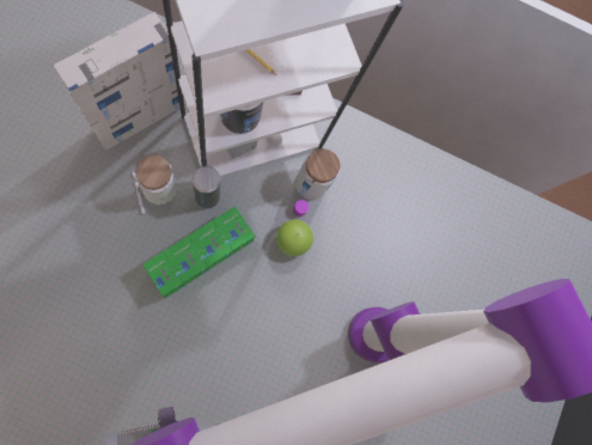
Operator: How far into the scene is the jar @ (x=156, y=180), counting from the camera?
Robot: 95.9cm
Operator: What's the camera depth reading for the surface at (x=209, y=266)?
Robot: 101.0cm
Operator: How far does the box @ (x=199, y=251) lie from the point of view of this shot?
Robot: 100.1cm
Operator: How far off is the box @ (x=199, y=251) from the can @ (x=206, y=187)?
Robot: 13.1cm
Operator: Estimate the distance from the camera to the can @ (x=206, y=187).
Robot: 96.1cm
